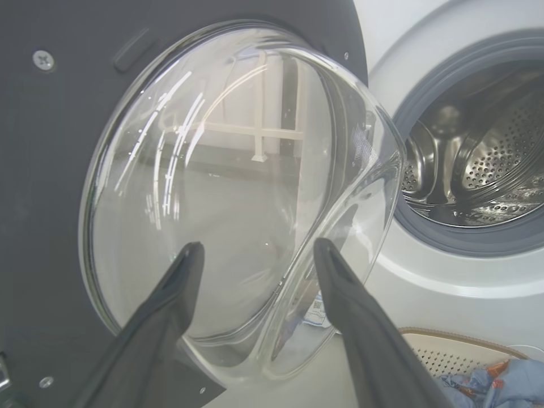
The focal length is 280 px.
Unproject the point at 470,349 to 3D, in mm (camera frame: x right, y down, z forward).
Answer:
(353, 260, 501)

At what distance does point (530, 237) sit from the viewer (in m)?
0.42

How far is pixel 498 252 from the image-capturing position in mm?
444

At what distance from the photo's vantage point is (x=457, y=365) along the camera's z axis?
1.692 ft

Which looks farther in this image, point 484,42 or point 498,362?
point 498,362

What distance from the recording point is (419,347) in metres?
0.53

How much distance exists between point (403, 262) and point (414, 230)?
0.07 metres

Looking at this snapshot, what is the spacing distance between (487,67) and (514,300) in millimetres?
373

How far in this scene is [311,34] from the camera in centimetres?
21.3

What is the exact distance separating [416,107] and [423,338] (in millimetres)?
408

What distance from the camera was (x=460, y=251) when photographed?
464 millimetres

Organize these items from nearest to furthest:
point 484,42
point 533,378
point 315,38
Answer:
point 315,38, point 484,42, point 533,378

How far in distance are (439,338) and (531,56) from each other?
459 millimetres

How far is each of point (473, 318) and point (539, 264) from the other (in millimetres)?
141

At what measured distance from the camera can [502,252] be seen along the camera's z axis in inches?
17.40

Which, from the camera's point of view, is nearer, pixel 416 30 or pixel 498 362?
pixel 416 30

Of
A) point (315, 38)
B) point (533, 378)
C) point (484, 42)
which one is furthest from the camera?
point (533, 378)

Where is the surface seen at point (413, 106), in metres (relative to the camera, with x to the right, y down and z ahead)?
(0.191, -0.132, 0.375)

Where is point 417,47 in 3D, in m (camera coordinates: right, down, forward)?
(0.181, -0.194, 0.341)

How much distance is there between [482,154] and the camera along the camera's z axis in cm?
64.1

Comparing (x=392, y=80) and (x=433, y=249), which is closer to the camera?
(x=392, y=80)

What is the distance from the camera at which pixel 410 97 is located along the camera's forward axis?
0.37 meters
